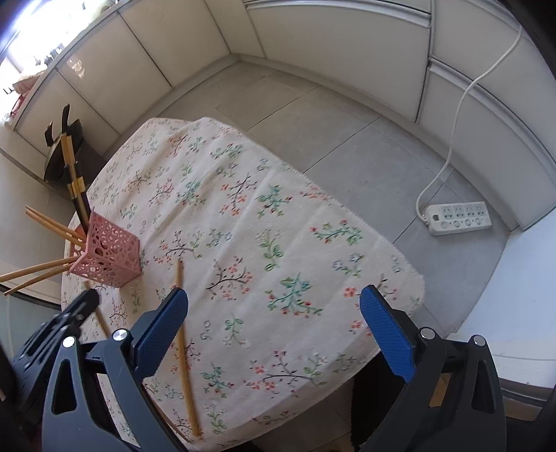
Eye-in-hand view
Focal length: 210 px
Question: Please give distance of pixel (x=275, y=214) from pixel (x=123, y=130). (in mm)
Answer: Roughly 1229 mm.

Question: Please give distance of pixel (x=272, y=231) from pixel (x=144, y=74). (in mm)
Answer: Roughly 1183 mm.

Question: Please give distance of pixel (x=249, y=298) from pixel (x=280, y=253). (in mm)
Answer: Roughly 58 mm.

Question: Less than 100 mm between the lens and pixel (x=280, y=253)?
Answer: No

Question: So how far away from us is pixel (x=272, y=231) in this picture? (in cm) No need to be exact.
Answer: 23 cm from the camera.

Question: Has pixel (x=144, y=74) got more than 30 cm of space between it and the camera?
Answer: Yes

